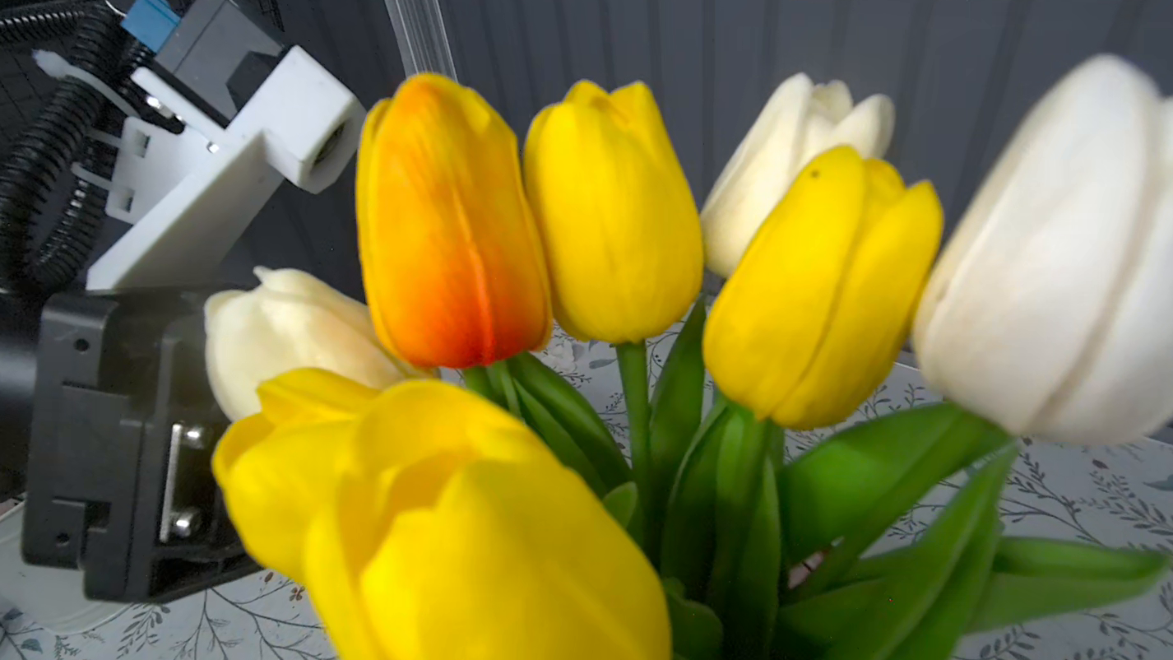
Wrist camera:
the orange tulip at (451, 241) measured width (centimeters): 3
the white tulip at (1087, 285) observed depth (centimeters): 7
